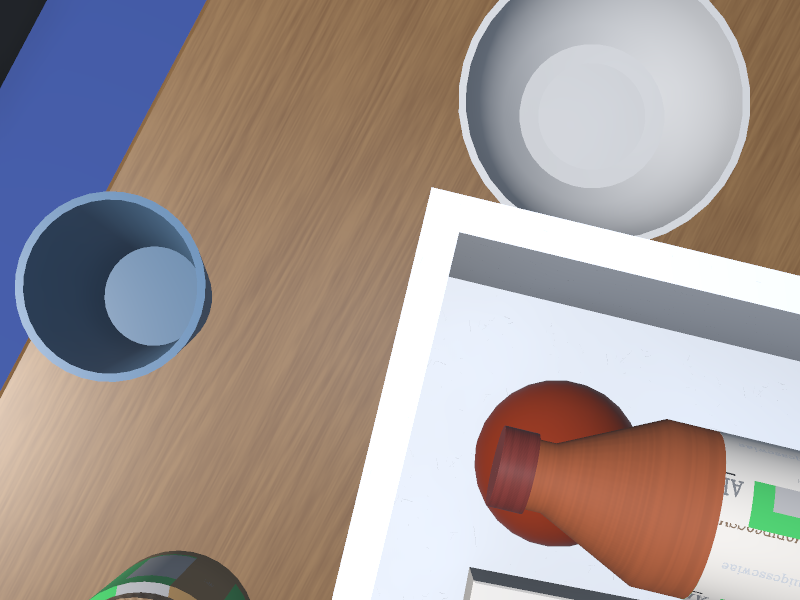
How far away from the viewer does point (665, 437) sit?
0.502 meters

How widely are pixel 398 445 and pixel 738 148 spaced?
0.248 metres

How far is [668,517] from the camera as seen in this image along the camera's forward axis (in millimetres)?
487

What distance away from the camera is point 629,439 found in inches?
19.92

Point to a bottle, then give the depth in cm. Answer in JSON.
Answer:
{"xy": [665, 506], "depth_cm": 48.7}

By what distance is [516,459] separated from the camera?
0.504m

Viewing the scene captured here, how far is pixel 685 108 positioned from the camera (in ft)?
1.975

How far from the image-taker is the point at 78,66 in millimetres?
1504

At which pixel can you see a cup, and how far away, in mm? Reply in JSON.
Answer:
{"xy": [111, 287], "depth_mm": 607}

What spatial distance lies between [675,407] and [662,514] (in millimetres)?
125

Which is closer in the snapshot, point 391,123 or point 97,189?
point 391,123

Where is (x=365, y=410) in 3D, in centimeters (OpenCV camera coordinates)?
(-1.5, 4.7, 60.9)

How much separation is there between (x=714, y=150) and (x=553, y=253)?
0.219 m

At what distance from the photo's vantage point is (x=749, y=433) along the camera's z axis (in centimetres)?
60.5

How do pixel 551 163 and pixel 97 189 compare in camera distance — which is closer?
pixel 551 163

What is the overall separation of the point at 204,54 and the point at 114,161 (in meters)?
0.913

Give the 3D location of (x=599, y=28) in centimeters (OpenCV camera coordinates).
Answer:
(8.5, -11.6, 60.5)

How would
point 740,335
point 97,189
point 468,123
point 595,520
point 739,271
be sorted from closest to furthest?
point 739,271 → point 595,520 → point 740,335 → point 468,123 → point 97,189

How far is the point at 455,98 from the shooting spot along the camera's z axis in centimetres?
61.3
